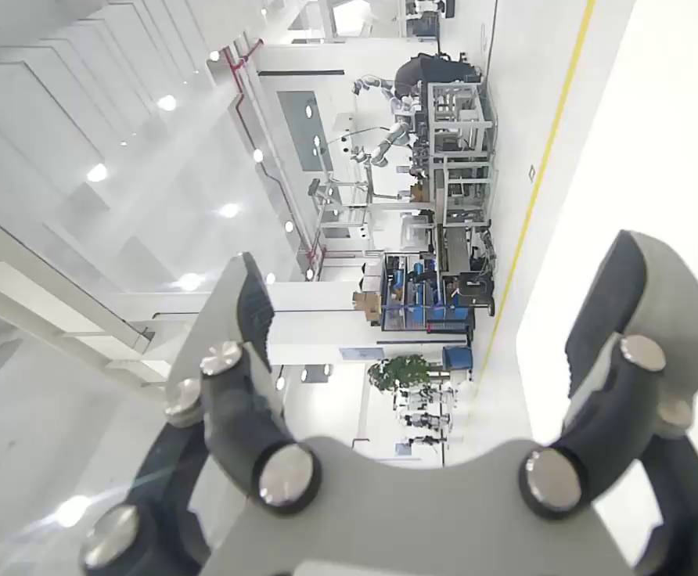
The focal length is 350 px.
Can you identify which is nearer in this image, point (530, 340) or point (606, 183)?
point (606, 183)

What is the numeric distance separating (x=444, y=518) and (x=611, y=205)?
0.507 meters

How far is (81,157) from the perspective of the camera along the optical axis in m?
3.154

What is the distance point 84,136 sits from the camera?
3.150m

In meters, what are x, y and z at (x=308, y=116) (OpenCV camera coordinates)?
(-0.678, -2.979, 5.868)

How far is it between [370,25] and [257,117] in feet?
7.673

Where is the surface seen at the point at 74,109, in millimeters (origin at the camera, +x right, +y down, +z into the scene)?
(-2107, -1449, 3072)

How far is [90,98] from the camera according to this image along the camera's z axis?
3.151 m

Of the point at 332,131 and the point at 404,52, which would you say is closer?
the point at 404,52

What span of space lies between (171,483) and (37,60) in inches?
153.56

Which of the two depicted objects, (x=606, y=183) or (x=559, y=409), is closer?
(x=606, y=183)

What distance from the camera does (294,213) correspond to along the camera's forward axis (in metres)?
6.517

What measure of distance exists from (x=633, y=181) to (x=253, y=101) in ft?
18.891

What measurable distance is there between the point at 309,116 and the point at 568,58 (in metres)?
4.890

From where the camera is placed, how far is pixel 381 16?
16.114 feet

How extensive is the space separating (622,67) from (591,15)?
180.7 centimetres

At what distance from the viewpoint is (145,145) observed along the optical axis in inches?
159.34

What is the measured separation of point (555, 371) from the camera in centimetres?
70.3

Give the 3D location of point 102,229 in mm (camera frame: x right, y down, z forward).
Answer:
(-2200, -598, 3735)

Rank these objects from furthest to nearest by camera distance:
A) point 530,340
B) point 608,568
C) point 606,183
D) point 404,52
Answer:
1. point 404,52
2. point 530,340
3. point 606,183
4. point 608,568

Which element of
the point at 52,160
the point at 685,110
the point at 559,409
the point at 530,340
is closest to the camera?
the point at 685,110

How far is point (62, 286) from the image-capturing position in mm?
3335

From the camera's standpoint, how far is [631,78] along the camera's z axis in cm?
32.1
